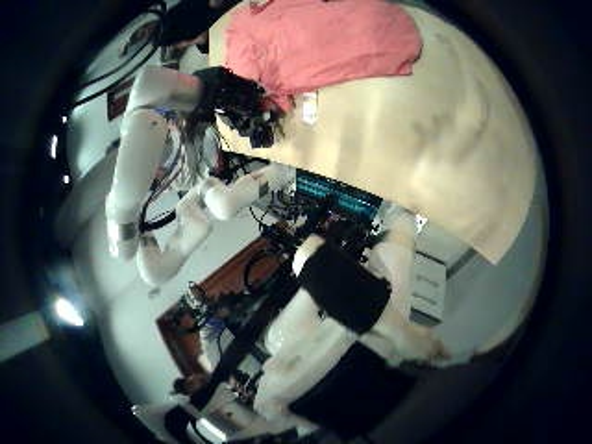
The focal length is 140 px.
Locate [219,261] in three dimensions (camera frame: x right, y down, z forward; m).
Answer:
(-0.874, 0.532, 1.548)

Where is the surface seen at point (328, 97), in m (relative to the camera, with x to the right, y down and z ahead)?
(0.089, -0.286, 0.256)

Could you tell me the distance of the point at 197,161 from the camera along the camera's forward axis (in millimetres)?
1204

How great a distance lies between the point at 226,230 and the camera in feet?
6.27

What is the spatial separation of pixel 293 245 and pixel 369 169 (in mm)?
260

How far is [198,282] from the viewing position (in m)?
1.32

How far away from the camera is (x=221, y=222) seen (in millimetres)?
2016

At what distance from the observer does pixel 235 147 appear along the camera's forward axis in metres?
0.61

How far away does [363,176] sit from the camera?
0.32m

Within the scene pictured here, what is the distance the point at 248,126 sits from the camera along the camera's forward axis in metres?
0.33

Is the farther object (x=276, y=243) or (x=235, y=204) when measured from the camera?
(x=235, y=204)

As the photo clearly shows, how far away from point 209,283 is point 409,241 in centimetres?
177.7

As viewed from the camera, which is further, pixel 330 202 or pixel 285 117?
pixel 330 202

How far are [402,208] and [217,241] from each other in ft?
6.49

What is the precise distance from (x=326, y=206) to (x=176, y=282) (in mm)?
1853

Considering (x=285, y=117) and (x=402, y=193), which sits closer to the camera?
(x=402, y=193)

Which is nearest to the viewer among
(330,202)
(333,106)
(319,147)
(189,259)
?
(333,106)

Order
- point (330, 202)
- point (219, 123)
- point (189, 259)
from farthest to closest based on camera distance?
point (189, 259), point (219, 123), point (330, 202)

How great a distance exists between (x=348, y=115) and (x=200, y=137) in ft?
5.46

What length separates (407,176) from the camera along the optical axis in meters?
0.24

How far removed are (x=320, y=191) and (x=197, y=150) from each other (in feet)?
4.71

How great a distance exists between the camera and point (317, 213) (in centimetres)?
43.4

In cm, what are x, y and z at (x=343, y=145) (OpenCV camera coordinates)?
(13.0, -18.1, 30.9)
